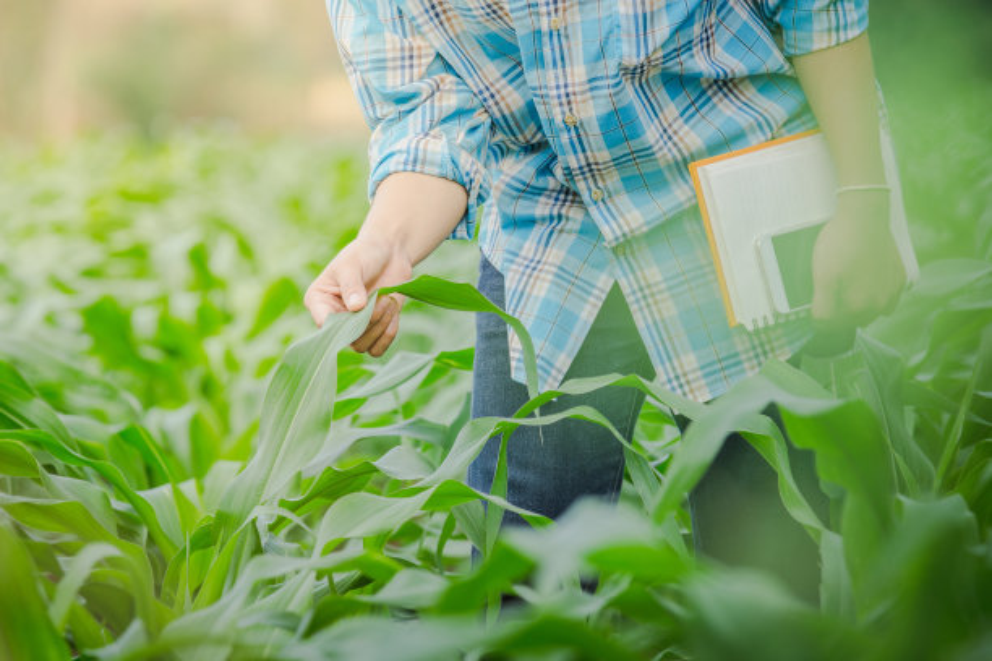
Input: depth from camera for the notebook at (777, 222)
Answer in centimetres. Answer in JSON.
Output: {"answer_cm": 168.5}
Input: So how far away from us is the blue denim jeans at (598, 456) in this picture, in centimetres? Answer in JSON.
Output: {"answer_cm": 177.5}
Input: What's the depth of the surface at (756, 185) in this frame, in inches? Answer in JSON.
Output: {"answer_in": 65.3}
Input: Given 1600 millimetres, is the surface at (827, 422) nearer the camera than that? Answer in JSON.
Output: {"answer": true}
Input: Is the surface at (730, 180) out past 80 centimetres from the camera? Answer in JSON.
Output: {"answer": true}
